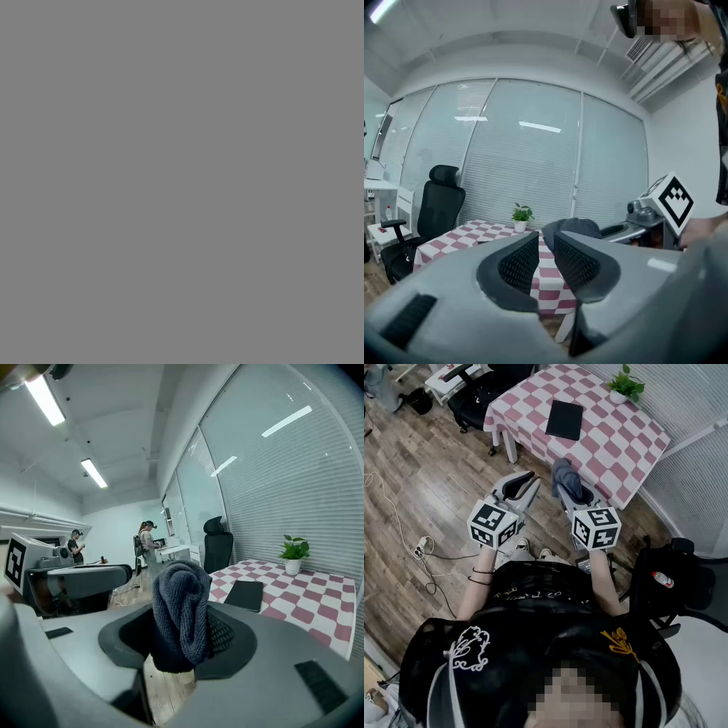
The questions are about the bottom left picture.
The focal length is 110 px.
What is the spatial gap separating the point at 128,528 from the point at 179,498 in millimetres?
2567

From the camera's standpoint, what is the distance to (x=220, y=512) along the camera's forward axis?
1.152 m

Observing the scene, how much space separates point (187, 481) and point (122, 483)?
3288mm

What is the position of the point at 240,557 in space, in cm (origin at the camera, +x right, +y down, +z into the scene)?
(60.3, 12.1, 104.6)

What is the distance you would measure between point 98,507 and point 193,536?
394.3 cm

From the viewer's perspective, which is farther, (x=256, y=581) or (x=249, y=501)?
(x=249, y=501)

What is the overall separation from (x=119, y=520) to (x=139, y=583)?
8.275 feet

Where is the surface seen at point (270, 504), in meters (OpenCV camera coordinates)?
(0.633, -0.294, 0.620)

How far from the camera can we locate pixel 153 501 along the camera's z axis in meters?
3.936

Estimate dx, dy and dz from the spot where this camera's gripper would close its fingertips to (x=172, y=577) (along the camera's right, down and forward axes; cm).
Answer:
(0.5, -2.7, -2.0)

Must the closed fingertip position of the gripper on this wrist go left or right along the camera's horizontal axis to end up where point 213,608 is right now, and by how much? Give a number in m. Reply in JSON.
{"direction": "right", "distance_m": 0.039}

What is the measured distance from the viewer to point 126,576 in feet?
0.409

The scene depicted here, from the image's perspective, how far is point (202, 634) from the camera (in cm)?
7.3

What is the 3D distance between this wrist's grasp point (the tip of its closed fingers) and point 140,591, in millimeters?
2578

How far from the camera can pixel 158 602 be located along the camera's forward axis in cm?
8.2

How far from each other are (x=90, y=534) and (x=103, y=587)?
4747 millimetres

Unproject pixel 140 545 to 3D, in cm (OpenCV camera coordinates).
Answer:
(-95.4, -2.4, 235.5)

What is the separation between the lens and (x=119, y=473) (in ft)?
9.442

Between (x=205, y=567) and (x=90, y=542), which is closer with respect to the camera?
(x=205, y=567)

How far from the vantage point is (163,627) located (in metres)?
0.075

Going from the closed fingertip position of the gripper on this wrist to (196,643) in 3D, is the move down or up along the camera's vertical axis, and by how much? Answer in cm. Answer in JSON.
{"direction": "down", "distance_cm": 2.7}

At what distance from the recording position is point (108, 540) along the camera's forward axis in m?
3.545

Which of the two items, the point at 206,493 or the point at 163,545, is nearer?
the point at 206,493

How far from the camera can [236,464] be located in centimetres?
76.8

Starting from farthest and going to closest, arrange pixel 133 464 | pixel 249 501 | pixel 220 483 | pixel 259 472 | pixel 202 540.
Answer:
pixel 133 464 → pixel 202 540 → pixel 220 483 → pixel 249 501 → pixel 259 472

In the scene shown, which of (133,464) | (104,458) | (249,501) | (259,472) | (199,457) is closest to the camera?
(259,472)

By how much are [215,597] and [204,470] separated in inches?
55.06
